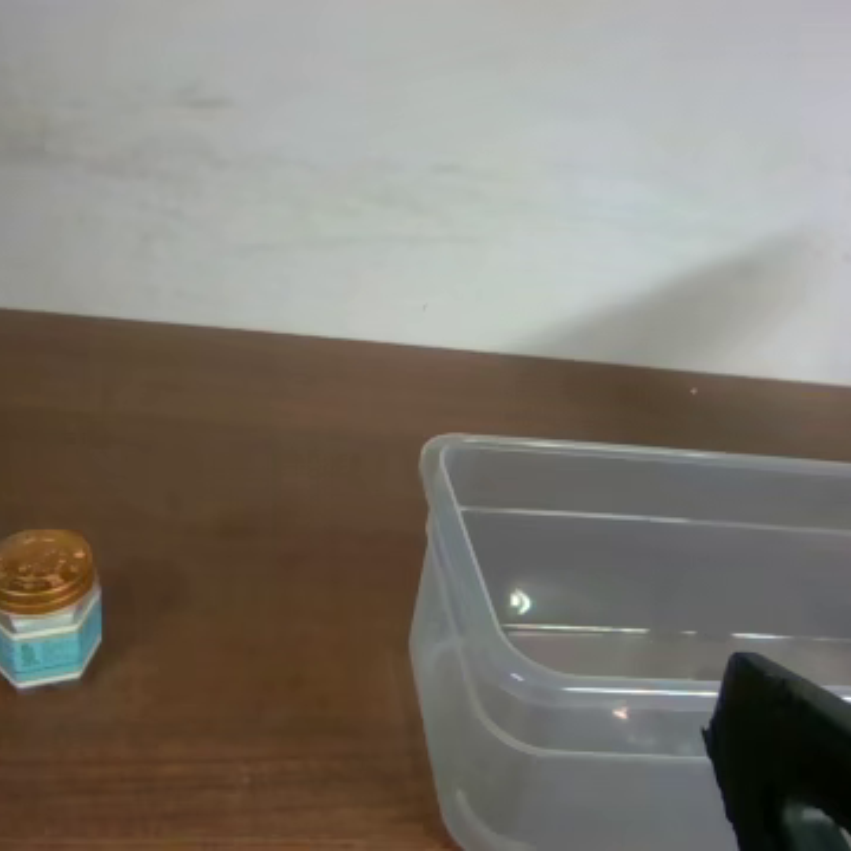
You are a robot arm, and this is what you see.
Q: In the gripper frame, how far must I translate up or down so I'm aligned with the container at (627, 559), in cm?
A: 13.5 centimeters down.
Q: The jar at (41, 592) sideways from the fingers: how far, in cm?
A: 11.1 centimeters to the left.
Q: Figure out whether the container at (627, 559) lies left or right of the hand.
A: Right.
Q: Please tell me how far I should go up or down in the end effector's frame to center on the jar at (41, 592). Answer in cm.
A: 10.2 centimeters down.
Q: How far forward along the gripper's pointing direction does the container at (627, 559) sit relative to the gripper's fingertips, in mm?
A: Roughly 217 millimeters.
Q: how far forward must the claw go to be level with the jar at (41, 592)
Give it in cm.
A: Roughly 15.0 centimeters.
